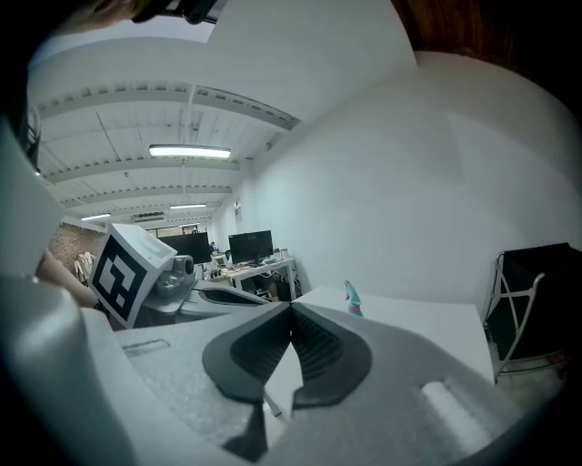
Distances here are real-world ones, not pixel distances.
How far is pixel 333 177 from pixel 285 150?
40.58 inches

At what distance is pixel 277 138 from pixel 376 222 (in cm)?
203.7

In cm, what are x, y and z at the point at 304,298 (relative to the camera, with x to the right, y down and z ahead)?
(6.1, 34.5, 69.1)

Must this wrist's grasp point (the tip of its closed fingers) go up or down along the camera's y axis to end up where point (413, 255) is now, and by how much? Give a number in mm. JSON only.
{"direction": "down", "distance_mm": 119}

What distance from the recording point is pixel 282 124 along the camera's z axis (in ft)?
5.719

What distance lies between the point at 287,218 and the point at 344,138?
1.303 metres

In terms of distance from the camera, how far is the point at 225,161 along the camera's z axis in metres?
2.667

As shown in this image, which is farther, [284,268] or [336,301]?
[284,268]

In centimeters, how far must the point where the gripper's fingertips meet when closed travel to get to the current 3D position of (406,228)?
126.6

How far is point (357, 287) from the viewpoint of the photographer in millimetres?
1339

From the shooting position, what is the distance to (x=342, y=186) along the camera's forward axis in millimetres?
1345

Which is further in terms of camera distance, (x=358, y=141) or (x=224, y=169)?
(x=224, y=169)

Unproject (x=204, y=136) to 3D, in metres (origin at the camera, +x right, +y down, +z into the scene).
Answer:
(-1.450, -1.596, 1.730)

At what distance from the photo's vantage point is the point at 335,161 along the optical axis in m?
1.360

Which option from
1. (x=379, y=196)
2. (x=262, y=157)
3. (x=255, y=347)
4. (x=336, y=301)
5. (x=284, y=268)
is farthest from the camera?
(x=262, y=157)

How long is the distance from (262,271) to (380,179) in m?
1.589

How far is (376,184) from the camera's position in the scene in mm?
1080

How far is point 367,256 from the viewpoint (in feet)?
4.043

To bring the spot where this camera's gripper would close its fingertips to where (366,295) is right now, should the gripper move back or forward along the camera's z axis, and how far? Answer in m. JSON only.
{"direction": "forward", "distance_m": 0.502}

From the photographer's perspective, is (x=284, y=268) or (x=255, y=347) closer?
(x=255, y=347)

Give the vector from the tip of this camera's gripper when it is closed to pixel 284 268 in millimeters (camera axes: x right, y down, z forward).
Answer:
(-120, 443, 1877)

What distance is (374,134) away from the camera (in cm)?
99.5

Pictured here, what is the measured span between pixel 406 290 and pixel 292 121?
2.590 metres

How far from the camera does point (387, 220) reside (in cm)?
105.6

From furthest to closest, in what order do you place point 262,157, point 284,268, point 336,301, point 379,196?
point 262,157
point 284,268
point 379,196
point 336,301

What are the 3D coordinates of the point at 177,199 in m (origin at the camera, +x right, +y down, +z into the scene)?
(-3.962, -1.195, 3.833)

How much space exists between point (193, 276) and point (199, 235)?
1.586 metres
